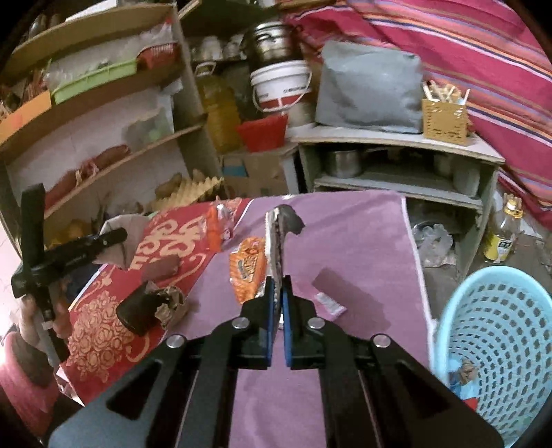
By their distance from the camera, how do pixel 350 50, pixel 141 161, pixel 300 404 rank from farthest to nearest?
pixel 141 161 > pixel 350 50 > pixel 300 404

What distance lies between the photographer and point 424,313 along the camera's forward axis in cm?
18.4

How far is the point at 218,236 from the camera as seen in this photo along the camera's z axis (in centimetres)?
36.4

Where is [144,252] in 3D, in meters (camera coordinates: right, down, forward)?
(-0.319, 0.063, 0.440)

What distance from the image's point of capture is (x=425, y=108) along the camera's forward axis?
1.503 ft

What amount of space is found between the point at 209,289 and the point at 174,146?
92.3 cm

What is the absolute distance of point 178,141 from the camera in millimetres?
942

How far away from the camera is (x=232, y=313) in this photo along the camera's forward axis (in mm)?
257

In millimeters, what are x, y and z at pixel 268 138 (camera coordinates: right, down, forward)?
(-31, -347, 793)

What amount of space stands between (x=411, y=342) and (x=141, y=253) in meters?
0.545

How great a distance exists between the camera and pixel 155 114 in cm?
63.0

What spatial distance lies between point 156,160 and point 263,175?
0.560m

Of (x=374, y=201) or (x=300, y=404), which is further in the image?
(x=374, y=201)

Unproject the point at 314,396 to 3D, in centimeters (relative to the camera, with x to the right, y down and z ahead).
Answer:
(3.5, 16.0, 15.0)

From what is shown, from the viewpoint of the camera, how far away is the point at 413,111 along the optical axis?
51.8 cm

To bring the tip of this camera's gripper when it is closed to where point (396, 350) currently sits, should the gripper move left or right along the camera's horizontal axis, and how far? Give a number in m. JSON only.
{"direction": "right", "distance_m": 0.037}

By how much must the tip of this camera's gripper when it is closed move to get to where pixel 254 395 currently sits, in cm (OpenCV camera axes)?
(-2.4, 13.2, 3.2)

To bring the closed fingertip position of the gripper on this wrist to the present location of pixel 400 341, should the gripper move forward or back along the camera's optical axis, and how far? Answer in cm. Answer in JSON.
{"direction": "forward", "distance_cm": 4.0}

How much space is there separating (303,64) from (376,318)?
1023 millimetres

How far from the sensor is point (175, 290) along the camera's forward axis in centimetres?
25.6

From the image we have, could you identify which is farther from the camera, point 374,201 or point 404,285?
point 374,201

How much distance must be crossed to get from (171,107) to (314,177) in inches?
28.37

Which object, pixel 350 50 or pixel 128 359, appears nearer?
pixel 128 359

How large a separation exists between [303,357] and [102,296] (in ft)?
1.599

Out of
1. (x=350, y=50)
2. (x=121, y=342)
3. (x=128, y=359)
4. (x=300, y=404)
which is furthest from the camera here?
(x=350, y=50)

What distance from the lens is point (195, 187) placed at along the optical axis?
2.901ft

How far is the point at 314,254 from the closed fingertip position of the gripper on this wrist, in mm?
196
